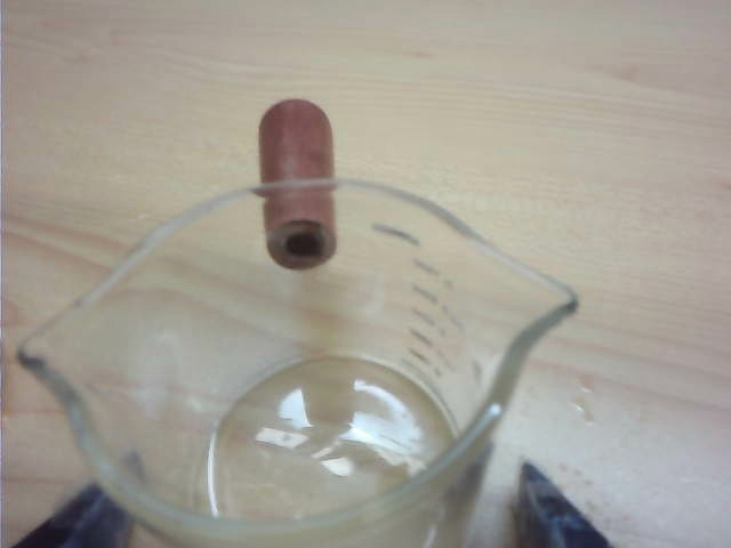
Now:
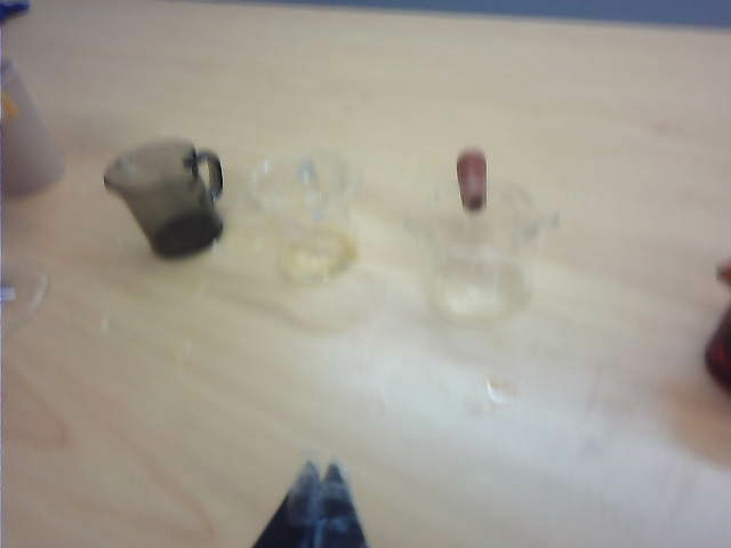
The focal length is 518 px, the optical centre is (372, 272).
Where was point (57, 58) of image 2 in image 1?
out of view
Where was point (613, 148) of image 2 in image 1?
[564, 113]
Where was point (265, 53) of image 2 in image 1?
out of view
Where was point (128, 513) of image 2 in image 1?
out of view
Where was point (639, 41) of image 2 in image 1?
out of view
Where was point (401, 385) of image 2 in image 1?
out of view
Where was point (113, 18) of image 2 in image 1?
out of view
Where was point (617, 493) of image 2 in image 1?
out of view
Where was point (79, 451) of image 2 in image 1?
out of view
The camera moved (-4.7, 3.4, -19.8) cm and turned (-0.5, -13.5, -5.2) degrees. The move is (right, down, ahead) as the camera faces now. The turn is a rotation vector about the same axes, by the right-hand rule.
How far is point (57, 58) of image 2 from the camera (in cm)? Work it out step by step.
Same point in image 1: out of view, so can't triangulate
Depth by eye ≈ 68.7 cm
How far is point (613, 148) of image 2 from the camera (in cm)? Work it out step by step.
Same point in image 1: (564, 113)
Lens distortion: small
Without the rotation = (564, 113) rotated by (0.5, 13.5, 5.2) degrees = (737, 113)
Disparity in x = 737 - 613 = 124 px
Pixels from centre = 737 - 372 = 365 px
Depth = (focal length · move right - pixels from centre · move ahead) / disparity = (518 · (-4.7) - 365 · (-19.8)) / 124 = (-2434.6 - (-7227)) / 124 = 4792.4 / 124 = 38.6 cm
